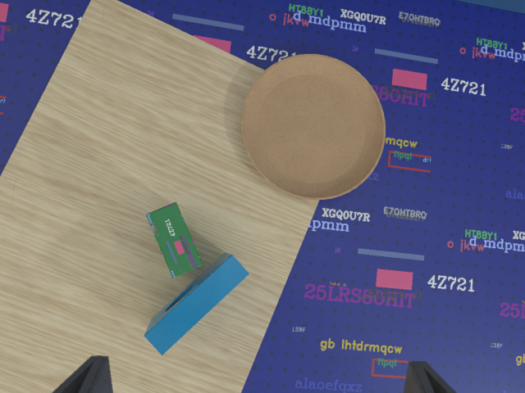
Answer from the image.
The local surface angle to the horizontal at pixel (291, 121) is 0 degrees.
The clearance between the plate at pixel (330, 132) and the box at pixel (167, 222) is 79 mm.
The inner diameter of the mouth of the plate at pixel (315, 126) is 137 mm.
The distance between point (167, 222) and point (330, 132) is 194 mm.
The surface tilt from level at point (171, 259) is 1 degree.
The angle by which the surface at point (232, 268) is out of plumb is 90 degrees.
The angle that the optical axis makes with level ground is 80 degrees.
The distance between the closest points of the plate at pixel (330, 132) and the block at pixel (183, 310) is 75 mm.
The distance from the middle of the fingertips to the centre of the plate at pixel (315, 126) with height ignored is 179 mm.
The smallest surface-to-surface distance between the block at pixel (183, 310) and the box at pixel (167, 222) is 10 mm.
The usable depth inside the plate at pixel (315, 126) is 10 mm.
